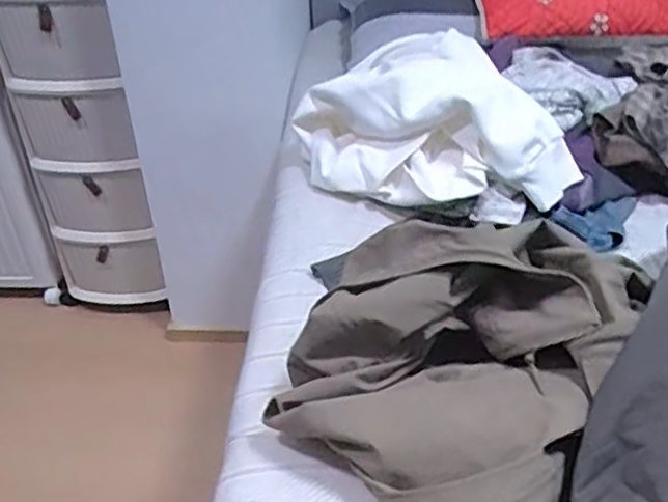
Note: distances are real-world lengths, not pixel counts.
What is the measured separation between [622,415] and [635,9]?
1035 mm

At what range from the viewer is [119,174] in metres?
1.51

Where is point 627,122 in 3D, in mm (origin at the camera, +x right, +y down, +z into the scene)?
(422, -184, 964)

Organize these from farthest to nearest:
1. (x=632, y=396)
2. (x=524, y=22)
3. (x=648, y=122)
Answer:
(x=524, y=22) → (x=648, y=122) → (x=632, y=396)

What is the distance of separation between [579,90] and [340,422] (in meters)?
0.66

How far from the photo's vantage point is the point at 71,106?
4.856 feet

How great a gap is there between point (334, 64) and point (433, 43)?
0.62 m

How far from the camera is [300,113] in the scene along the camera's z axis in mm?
1062

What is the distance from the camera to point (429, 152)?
969 mm

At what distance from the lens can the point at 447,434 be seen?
22.04 inches

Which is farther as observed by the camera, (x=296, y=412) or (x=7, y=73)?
(x=7, y=73)

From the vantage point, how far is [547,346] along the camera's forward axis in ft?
2.00

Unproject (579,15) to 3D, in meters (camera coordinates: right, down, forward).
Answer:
(0.483, -0.465, 1.320)

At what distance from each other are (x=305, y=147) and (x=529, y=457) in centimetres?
70.0

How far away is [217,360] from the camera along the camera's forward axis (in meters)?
1.75

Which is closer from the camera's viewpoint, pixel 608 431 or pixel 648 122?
pixel 608 431

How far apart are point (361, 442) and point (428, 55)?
2.060 ft

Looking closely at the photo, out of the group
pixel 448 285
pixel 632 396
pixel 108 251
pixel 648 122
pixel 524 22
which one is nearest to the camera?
pixel 632 396

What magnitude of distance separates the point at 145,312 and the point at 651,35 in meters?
1.36

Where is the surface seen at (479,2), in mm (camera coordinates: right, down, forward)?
(303, -517, 1393)

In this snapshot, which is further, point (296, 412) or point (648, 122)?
point (648, 122)

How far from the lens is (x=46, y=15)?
1.13 meters

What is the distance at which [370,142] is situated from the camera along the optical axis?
1.05 m
